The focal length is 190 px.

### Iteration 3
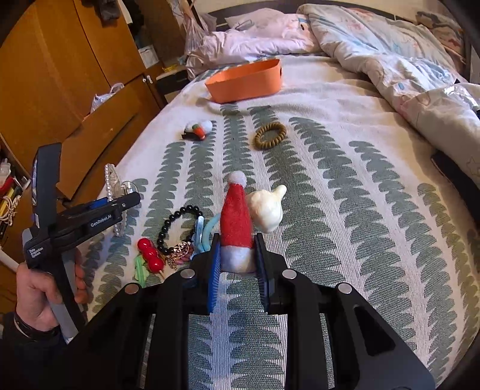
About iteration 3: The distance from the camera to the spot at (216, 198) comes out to 246 millimetres.

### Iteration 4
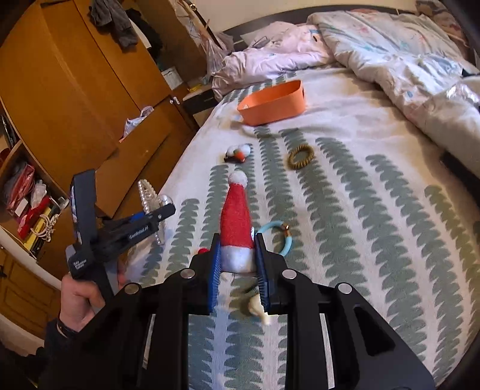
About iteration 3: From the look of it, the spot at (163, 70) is 1457 millimetres from the camera.
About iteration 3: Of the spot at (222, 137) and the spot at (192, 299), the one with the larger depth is the spot at (222, 137).
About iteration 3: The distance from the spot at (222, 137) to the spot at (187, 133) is 70 millimetres.
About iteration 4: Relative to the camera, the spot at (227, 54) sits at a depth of 1152 millimetres.
